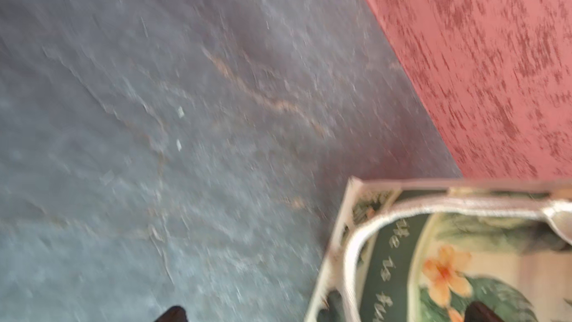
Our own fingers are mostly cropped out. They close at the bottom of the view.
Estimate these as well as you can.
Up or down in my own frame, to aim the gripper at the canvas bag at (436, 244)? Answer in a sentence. To aim directly at the canvas bag at (436, 244), the end effector must shift, in its own frame, down.
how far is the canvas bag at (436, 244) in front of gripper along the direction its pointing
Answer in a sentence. Only counting the approach direction, the canvas bag at (436, 244) is forward of the fingertip plane by 11.7 centimetres.
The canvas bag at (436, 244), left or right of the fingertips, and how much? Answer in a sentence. Laterally, the canvas bag at (436, 244) lies away from the gripper tips by 9.2 centimetres to the right.
